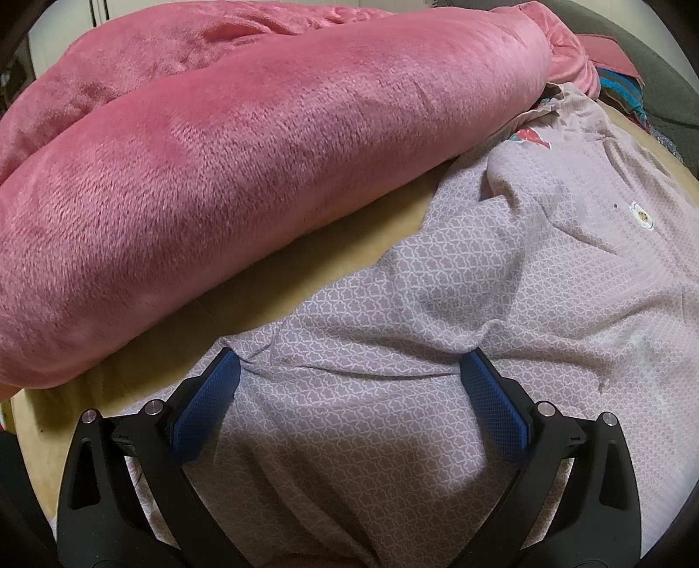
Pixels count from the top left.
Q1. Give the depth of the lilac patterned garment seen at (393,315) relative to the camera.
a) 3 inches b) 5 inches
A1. a

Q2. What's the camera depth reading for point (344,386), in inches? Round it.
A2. 3 inches

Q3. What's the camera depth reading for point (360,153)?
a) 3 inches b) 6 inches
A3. a

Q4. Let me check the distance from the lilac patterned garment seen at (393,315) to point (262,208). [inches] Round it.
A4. 2 inches

